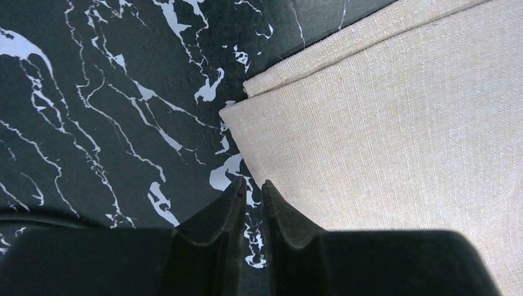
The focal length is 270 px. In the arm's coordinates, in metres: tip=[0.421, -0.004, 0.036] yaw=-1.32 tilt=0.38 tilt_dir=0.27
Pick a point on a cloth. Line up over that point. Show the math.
Cloth: pixel (376, 126)
Spot straight below the gripper: (253, 164)
Gap right in the picture ≈ 0.071 m
Gap up in the picture ≈ 0.026 m
Picture right, in the arm's axes = (cos(yaw), sin(yaw)) = (cos(-1.32), sin(-1.32)) = (0.248, -0.969)
Picture up, in the arm's axes = (-sin(yaw), cos(yaw)) = (0.969, 0.248)
Move = gap right * picture right + gap up * picture up = 0.071 * (0.248, -0.969) + 0.026 * (0.969, 0.248) = (0.043, -0.062) m
Target = tip + move = (0.421, -0.004) + (0.043, -0.062) = (0.464, -0.066) m
Length of the move = sqrt(0.043^2 + (-0.062)^2) = 0.075 m
Lined up to begin with (within 0.02 m)? 0.075 >= 0.02, so no
